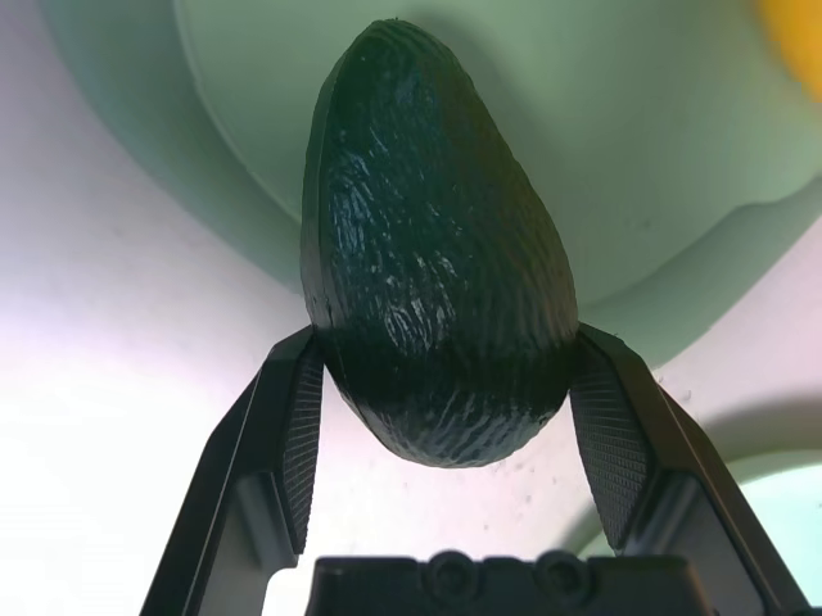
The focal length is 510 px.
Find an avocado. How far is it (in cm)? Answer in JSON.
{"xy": [438, 282], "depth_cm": 9.5}
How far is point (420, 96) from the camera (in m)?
0.096
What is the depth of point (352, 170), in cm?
9.7
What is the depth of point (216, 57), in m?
0.130
